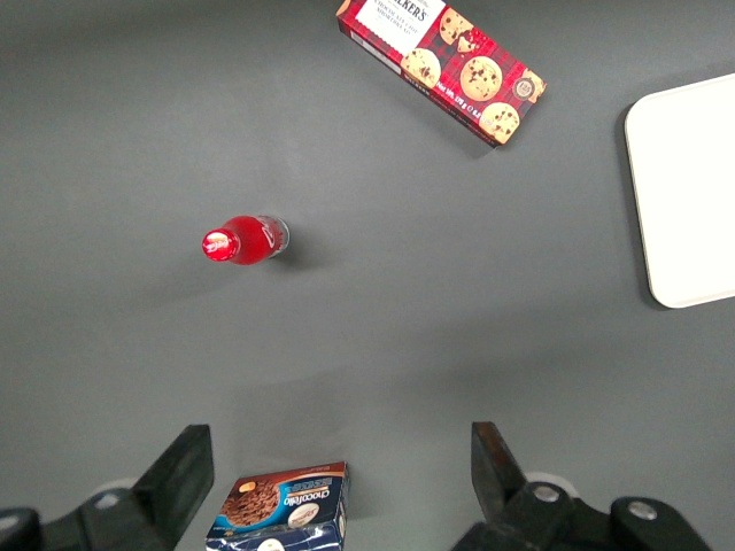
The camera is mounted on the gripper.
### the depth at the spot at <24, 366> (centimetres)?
55.7 cm

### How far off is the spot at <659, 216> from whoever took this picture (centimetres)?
51.2 cm

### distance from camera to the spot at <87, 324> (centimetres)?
54.7 cm

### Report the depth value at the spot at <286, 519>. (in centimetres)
48.4 cm

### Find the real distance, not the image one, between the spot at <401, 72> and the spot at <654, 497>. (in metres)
0.607 m

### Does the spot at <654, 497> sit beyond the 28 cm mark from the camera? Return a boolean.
true

